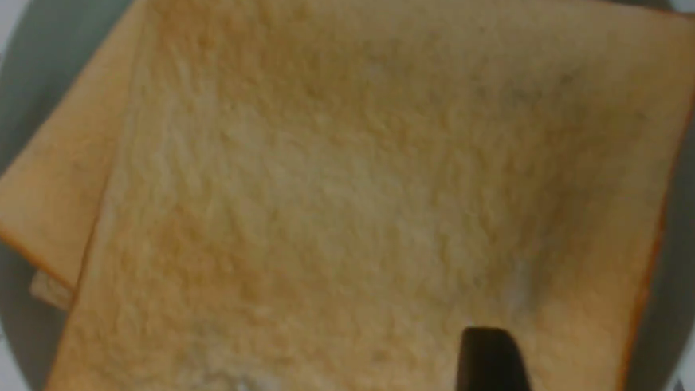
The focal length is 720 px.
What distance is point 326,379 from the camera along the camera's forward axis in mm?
144

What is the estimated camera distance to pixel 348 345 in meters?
0.144

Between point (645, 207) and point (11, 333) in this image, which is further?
point (11, 333)

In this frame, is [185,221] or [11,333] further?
[11,333]

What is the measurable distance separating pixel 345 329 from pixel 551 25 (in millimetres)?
74

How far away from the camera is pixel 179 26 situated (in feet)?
0.500

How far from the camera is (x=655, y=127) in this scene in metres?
0.141

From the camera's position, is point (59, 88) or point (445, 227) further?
point (59, 88)

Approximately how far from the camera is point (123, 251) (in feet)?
0.491

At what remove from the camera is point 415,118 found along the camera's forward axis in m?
0.148

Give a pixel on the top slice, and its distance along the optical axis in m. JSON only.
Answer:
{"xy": [358, 186], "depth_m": 0.147}

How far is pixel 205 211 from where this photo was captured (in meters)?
0.149

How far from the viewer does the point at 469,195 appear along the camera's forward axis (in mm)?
146

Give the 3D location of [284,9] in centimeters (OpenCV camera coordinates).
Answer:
(-1.3, -3.9, 15.0)

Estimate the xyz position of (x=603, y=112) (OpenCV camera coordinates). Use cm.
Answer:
(5.1, -1.6, 14.3)

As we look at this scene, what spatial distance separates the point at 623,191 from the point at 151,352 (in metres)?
0.100

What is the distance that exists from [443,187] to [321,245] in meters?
0.028

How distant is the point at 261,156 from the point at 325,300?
0.032 m
